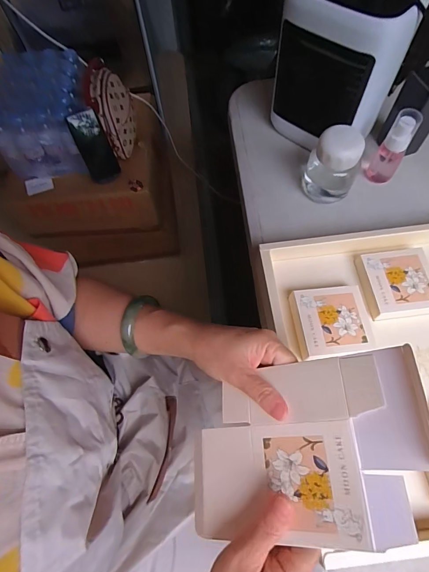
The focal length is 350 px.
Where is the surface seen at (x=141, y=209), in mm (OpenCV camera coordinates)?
(-218, -228, 1026)

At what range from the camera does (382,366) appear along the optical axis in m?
0.26

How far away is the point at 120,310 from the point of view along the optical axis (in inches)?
15.04

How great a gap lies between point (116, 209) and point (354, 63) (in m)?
0.75

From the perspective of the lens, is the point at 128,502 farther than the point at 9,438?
Yes

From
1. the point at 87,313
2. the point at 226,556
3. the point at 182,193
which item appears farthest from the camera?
the point at 182,193

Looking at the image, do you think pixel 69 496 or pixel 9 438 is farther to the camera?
pixel 69 496

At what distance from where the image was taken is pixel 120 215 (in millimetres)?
1057

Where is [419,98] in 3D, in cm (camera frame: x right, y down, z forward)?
(29.3, -26.7, 49.3)

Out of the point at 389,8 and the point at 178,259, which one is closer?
the point at 389,8

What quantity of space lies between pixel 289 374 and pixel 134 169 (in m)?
0.95

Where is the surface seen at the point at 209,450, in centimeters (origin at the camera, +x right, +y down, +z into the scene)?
(-0.4, 15.0, 31.4)

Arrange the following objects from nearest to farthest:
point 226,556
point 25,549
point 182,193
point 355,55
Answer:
point 25,549
point 226,556
point 355,55
point 182,193

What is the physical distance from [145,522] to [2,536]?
305 millimetres

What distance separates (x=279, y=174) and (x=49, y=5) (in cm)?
88.5

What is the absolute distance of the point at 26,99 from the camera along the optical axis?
963 millimetres

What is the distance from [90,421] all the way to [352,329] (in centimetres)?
30.1

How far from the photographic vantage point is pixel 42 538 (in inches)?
9.35

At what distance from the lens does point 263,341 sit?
1.024 feet

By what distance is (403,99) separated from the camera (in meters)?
0.52

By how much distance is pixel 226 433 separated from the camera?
311mm

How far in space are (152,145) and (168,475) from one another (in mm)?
1062

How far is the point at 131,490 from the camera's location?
16.58 inches
